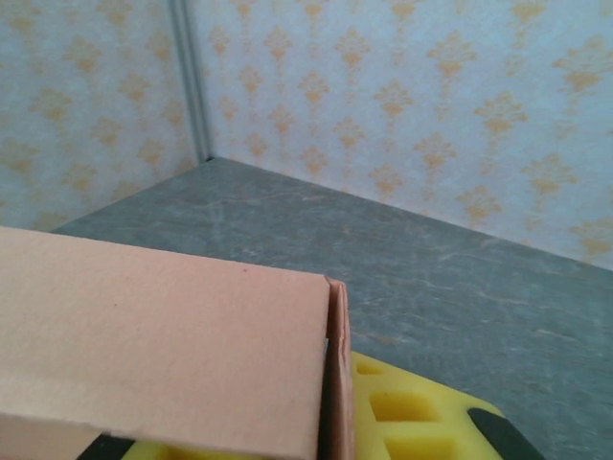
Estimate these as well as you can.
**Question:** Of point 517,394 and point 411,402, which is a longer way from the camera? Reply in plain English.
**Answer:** Out of point 517,394 and point 411,402, the one further from the camera is point 517,394.

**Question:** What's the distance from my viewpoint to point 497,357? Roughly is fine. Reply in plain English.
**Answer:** Measured from the camera, point 497,357 is 14 inches away.

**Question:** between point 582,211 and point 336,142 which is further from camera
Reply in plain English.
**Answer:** Between point 582,211 and point 336,142, the object deeper in the scene is point 336,142.

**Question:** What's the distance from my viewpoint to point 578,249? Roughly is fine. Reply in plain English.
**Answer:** The camera is separated from point 578,249 by 18 inches.

